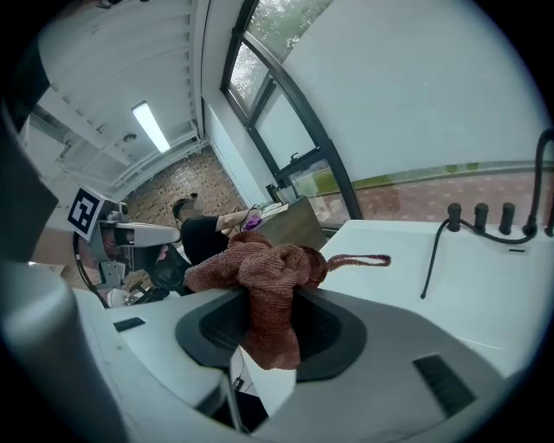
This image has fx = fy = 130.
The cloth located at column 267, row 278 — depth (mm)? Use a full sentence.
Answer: Seen from the camera, the cloth located at column 267, row 278 lies at a depth of 80 mm.
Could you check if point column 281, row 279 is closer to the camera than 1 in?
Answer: no
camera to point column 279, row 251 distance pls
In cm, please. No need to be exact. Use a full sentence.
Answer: In camera coordinates, point column 279, row 251 has a depth of 9 cm.
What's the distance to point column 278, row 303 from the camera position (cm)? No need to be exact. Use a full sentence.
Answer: Point column 278, row 303 appears at a camera distance of 8 cm.
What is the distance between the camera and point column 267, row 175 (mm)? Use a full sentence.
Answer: Measured from the camera, point column 267, row 175 is 1684 mm away.
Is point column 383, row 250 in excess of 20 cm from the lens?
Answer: yes
